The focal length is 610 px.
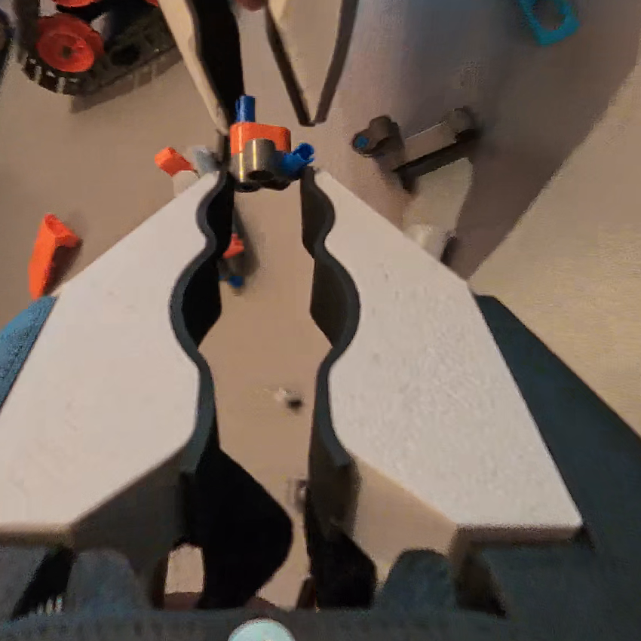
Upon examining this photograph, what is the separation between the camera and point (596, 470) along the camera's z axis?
0.244 ft

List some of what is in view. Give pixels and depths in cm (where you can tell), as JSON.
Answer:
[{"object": "small brick assembly", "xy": [258, 152], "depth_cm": 13.5}, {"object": "grey table", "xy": [601, 378]}]

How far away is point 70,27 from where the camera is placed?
0.986 feet

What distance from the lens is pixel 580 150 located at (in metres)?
0.179

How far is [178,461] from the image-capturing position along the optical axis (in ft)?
0.234

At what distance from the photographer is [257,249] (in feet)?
0.767

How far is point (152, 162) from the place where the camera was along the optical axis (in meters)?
0.284
